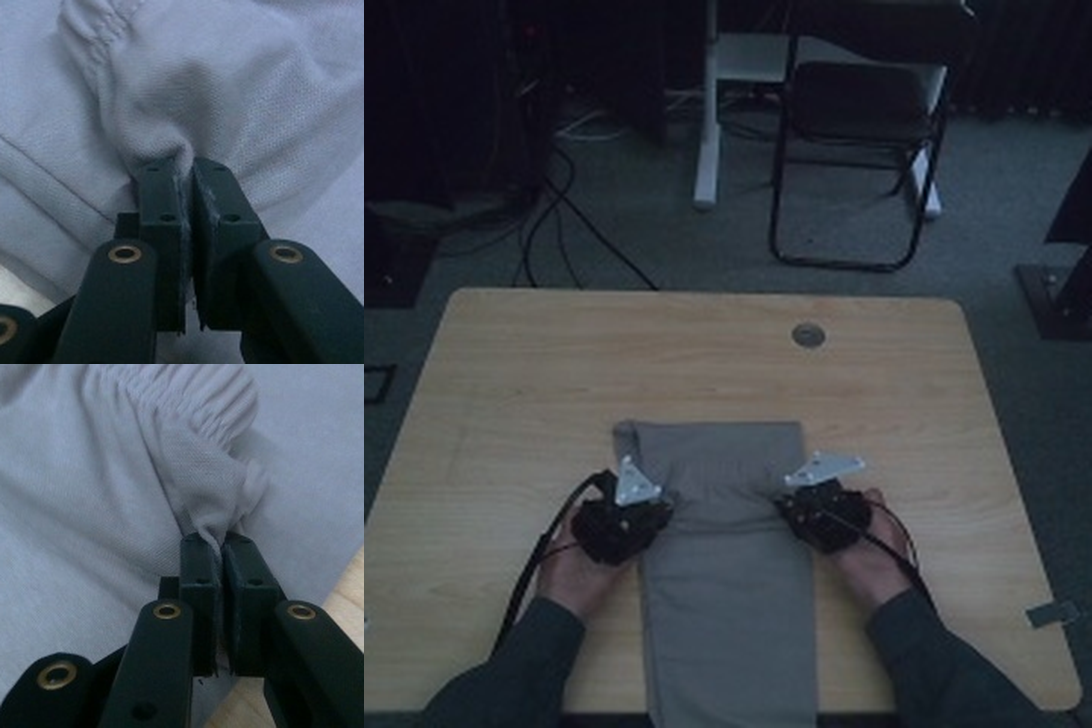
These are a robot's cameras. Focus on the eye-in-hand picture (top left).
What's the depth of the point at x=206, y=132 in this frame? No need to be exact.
4 inches
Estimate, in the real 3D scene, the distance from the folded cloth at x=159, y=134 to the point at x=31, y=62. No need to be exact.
2 inches
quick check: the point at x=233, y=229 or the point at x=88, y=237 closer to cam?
the point at x=233, y=229
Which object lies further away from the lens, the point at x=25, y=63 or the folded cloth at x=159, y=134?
the point at x=25, y=63
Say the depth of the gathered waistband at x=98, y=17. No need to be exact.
4 inches
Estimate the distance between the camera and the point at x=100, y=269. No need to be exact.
3 inches
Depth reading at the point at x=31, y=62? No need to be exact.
5 inches
